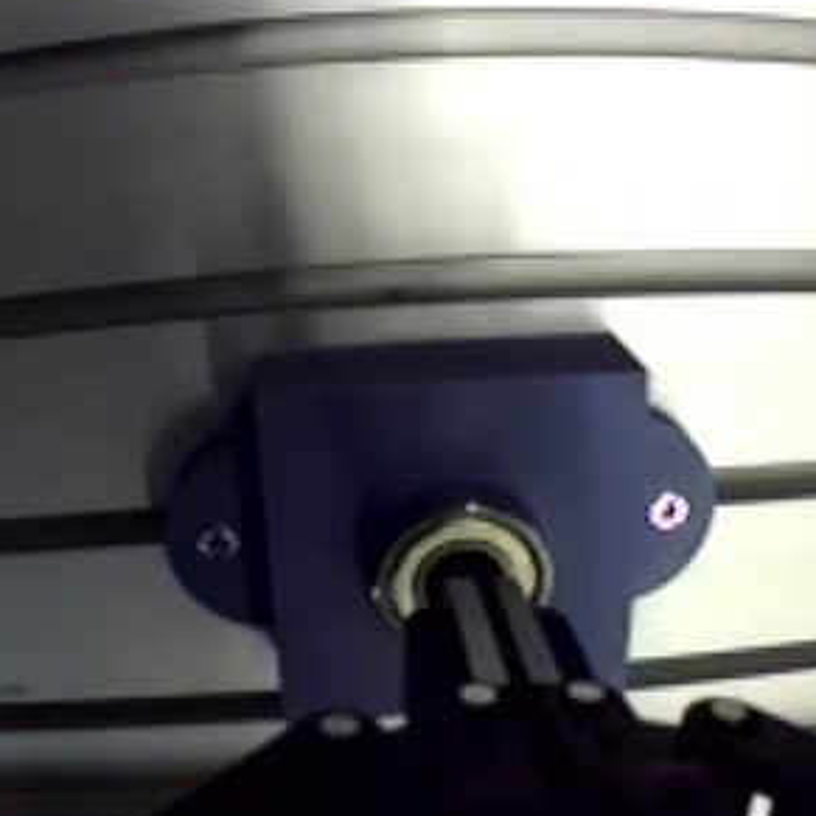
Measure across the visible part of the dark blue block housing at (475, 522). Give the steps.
Actual size ≈ 11.9 cm
Opposite edges: (162, 545), (713, 506)
Apparent size = √((713 − 162)² + (545 − 506)²) = 552 px
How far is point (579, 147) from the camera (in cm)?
19.8
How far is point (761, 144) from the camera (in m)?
0.197
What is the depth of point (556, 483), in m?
0.204
